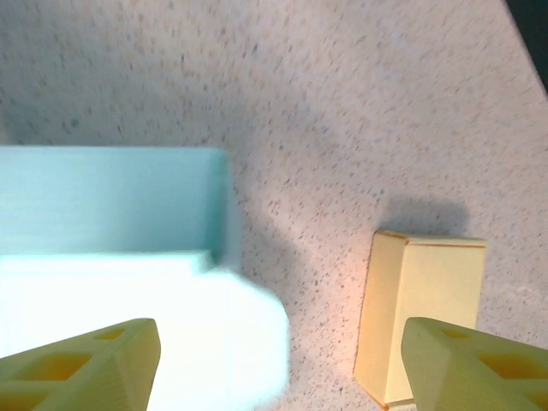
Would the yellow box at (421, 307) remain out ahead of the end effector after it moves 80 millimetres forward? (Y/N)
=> Y
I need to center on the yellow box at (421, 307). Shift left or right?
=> right
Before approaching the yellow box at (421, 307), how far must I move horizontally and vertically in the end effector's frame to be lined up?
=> right 127 millimetres and down 135 millimetres
